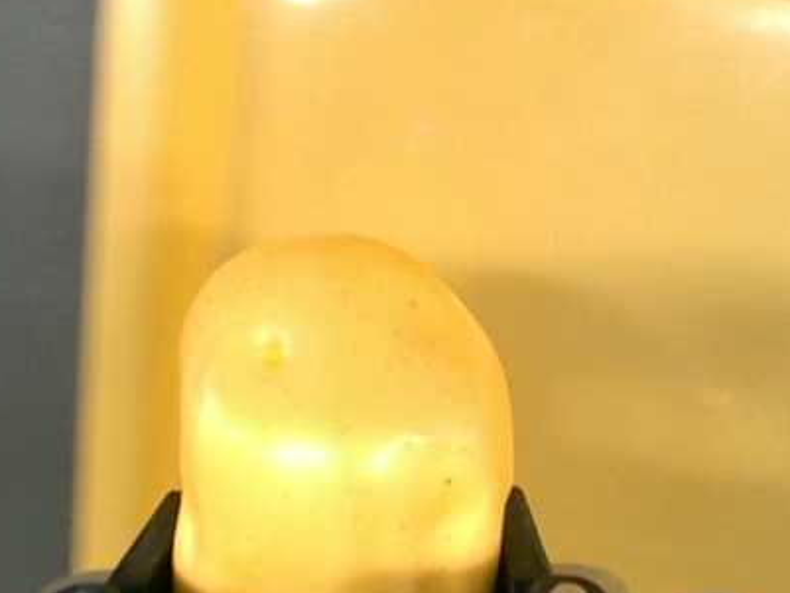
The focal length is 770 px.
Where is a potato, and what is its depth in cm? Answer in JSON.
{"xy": [345, 448], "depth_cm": 12.3}
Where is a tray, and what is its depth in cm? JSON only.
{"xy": [674, 83], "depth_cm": 19.6}
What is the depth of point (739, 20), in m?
0.192
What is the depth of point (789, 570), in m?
0.223
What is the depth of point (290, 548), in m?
0.123
